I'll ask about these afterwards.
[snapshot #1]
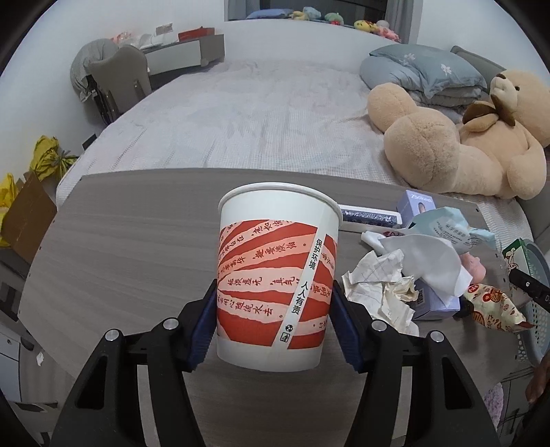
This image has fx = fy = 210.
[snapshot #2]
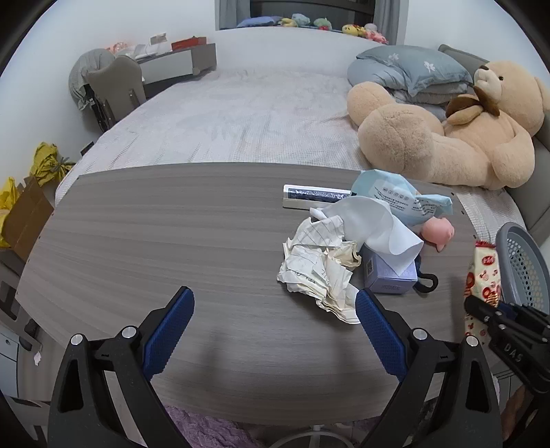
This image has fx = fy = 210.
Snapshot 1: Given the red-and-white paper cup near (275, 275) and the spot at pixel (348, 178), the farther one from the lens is the spot at pixel (348, 178).
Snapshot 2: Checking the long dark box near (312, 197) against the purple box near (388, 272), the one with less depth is the purple box.
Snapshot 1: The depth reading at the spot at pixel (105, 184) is 26 centimeters.
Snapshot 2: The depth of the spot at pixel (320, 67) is 123 centimeters.
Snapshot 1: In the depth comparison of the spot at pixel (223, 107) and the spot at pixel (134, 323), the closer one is the spot at pixel (134, 323).
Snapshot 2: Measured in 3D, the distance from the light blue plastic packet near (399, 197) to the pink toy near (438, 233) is 11 centimeters.
